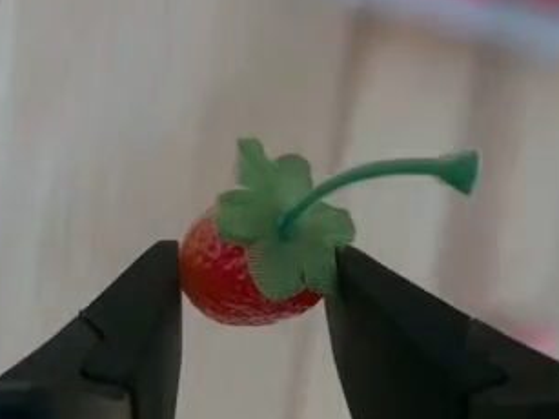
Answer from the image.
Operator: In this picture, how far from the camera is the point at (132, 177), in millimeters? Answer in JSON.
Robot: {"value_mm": 198}
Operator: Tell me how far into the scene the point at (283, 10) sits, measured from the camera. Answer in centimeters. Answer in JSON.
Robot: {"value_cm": 20.4}
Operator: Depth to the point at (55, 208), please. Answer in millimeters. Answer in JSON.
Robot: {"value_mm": 194}
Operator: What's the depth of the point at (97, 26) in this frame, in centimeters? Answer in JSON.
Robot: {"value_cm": 19.1}
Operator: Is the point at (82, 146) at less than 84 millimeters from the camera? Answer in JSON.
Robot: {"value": false}
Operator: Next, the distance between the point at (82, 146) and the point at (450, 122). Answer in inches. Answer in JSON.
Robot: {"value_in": 5.2}
